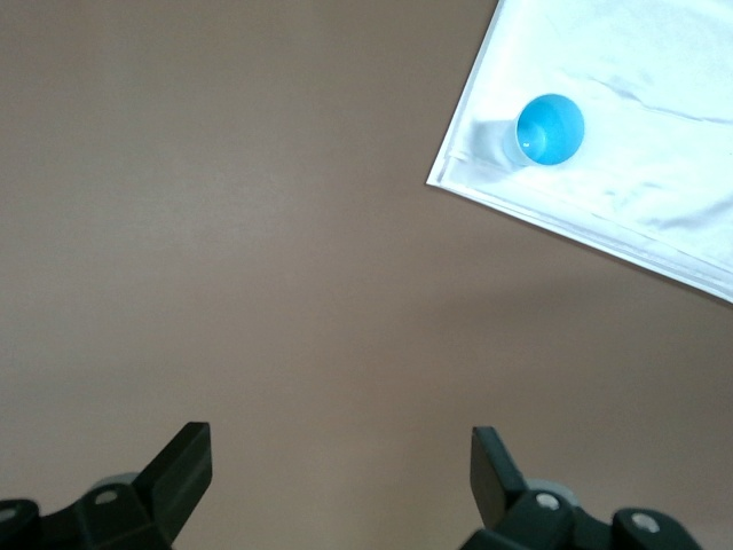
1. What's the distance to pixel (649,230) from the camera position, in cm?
56.8cm
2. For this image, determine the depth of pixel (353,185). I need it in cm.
57.0cm
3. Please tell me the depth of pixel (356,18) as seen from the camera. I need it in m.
0.543m
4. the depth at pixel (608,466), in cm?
61.9cm
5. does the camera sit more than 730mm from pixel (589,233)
Nope
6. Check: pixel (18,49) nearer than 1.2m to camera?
Yep
